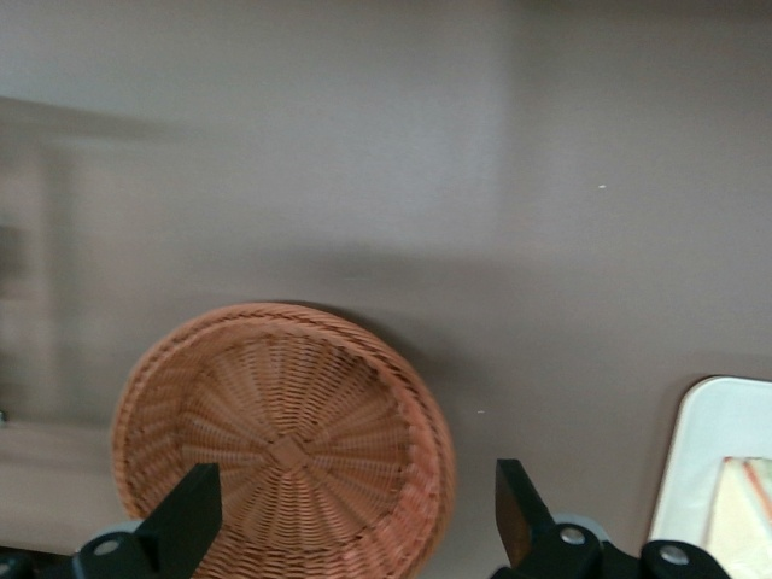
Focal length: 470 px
Laterally, the sandwich @ (742, 519) lies away from the gripper tips by 32 centimetres right.
Measured along the approach axis, the fingertips are short of the sandwich @ (742, 519) by 21 centimetres.
Measured against the claw, the tray @ (699, 440) lies right.
The distance separating the basket @ (285, 436) from the fingertips is 30 centimetres.
In this image, the depth of the tray @ (699, 440) is roughly 42 centimetres.
